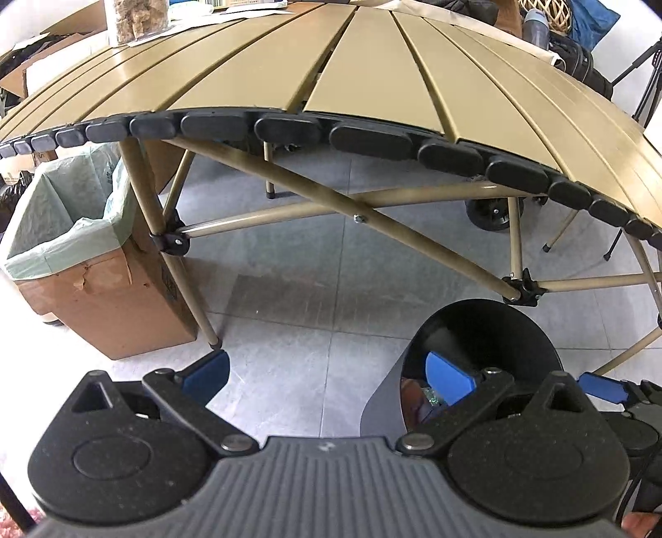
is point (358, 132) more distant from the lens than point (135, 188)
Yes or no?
No.

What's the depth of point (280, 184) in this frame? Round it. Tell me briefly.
9 inches from the camera.

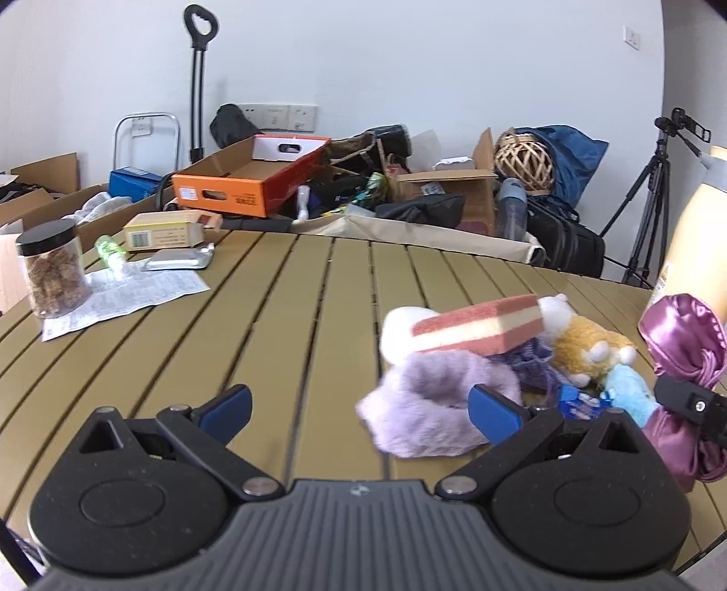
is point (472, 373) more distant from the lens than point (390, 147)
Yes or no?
No.

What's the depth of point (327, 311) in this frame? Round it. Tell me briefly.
14 inches from the camera.

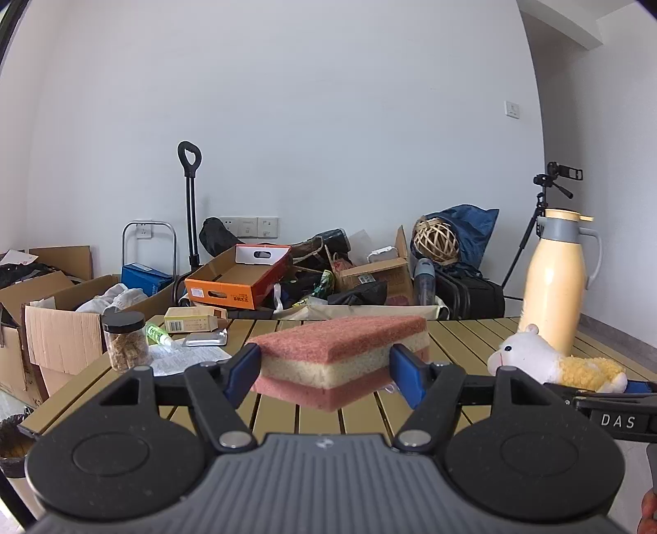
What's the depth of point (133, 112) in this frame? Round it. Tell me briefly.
44 inches from the camera.

